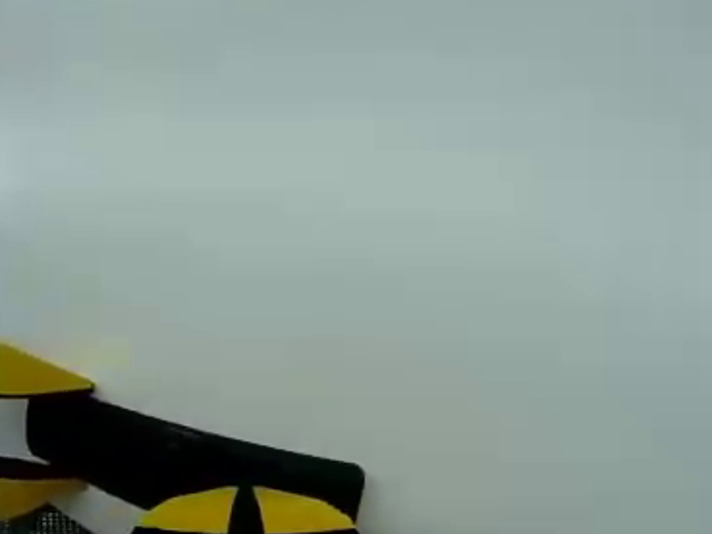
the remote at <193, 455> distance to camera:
12.0 centimetres.
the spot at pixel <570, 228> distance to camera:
13.6 centimetres.
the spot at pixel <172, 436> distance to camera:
12.3 centimetres.
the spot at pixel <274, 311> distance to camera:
14.3 centimetres.
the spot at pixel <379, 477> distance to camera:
12.5 centimetres.
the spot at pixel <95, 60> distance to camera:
19.7 centimetres.
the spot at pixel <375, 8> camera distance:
17.0 centimetres.
